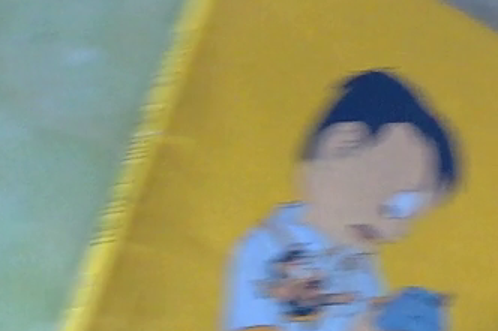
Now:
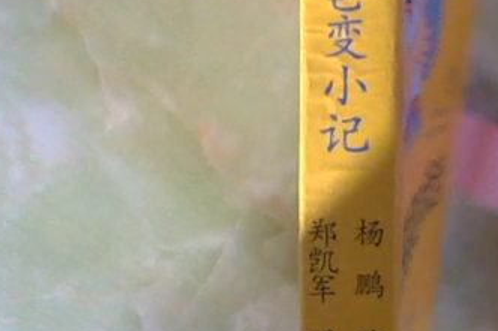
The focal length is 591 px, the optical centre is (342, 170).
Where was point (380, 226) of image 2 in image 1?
moved
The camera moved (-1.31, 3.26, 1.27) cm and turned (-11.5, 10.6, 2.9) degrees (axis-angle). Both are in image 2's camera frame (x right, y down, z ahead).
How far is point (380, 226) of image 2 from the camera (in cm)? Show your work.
In image 1: it moved, so can't triangulate
Depth ≈ 6.2 cm
